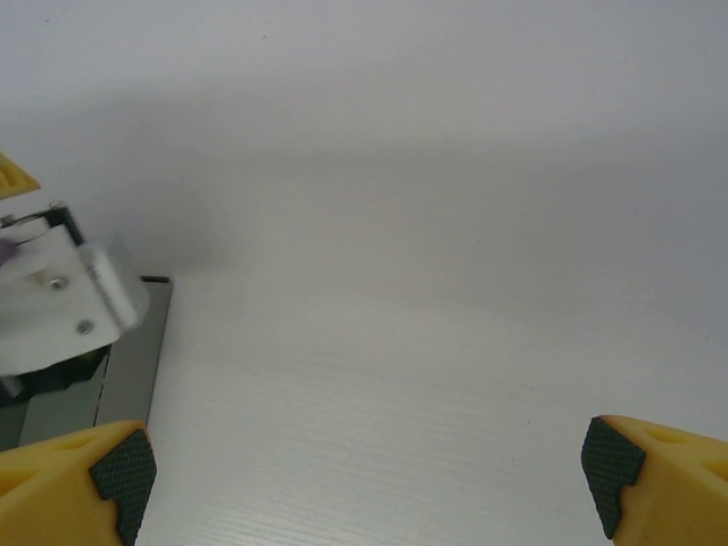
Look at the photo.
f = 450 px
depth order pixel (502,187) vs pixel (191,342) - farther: pixel (191,342)
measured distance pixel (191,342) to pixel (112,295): 103 millimeters
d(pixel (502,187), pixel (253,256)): 144 millimeters
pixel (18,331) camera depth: 154 millimeters
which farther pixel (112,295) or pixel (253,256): pixel (253,256)
